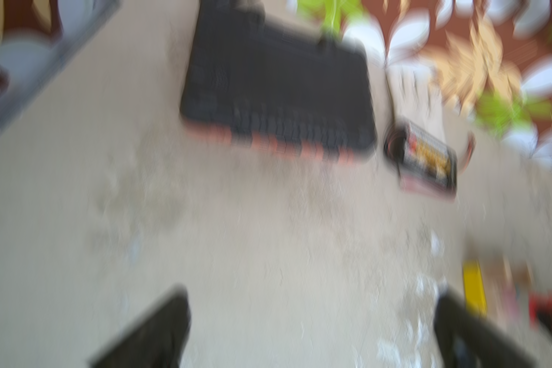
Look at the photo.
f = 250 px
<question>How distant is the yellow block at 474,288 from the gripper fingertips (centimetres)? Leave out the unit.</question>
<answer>41.7</answer>
